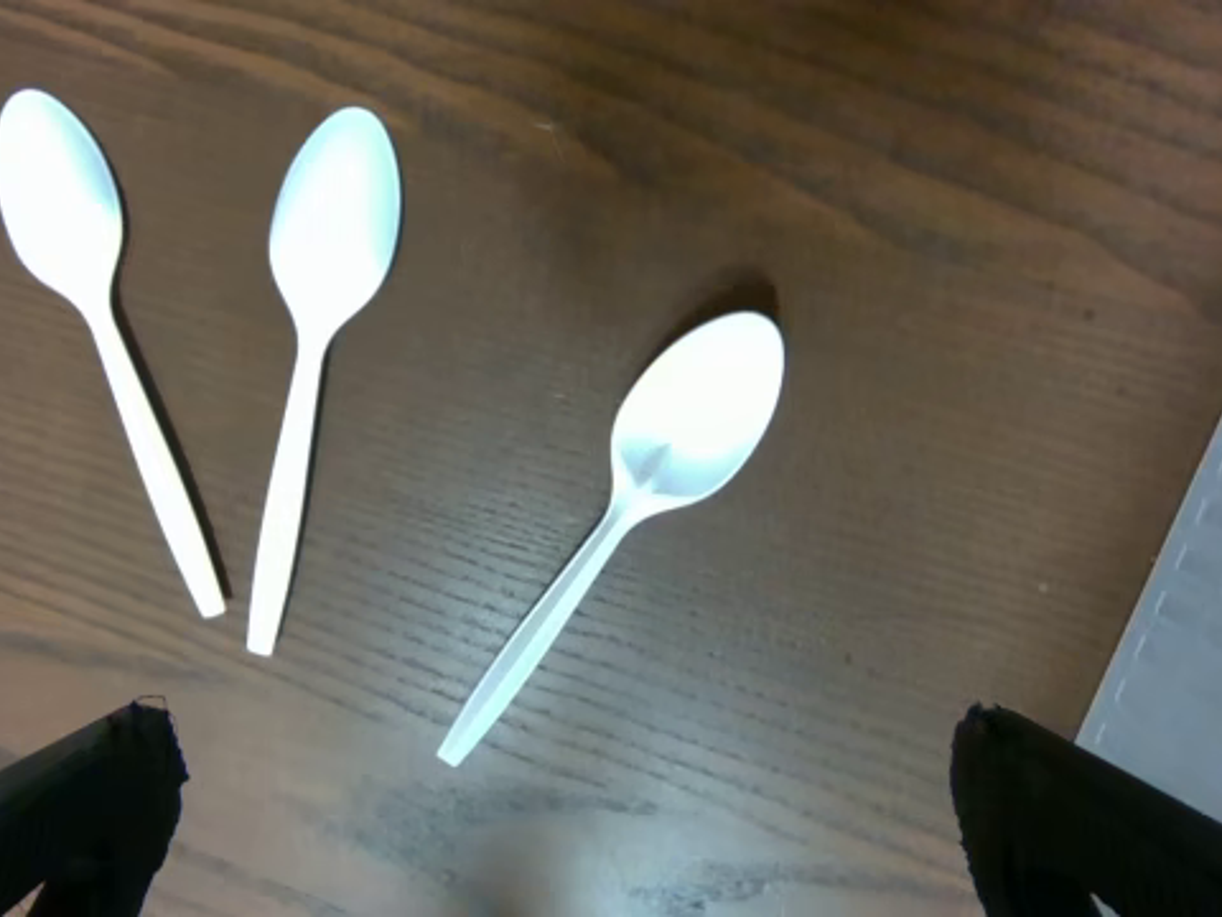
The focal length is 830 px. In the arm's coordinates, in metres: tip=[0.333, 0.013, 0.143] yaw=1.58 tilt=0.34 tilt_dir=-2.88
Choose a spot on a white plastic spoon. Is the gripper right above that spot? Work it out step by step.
White plastic spoon: at (698, 406)
Spot straight below the gripper: (600, 507)
Error right in the picture ≈ 0.027 m
Error up in the picture ≈ 0.032 m
Picture right, in the arm's axes = (cos(yaw), sin(yaw)) = (cos(1.58), sin(1.58)) = (-0.009, 1.000)
Picture up, in the arm's axes = (-sin(yaw), cos(yaw)) = (-1.000, -0.009)
Move = error right × picture right + error up × picture up = 0.027 × (-0.009, 1.000) + 0.032 × (-1.000, -0.009) = (-0.032, 0.027) m
Target = tip + move = (0.333, 0.013) + (-0.032, 0.027) = (0.301, 0.040) m
Length of the move = √((-0.032)² + 0.027²) = 0.042 m
Lined up (within 0.02 m)? 0.042 ≥ 0.02, so no
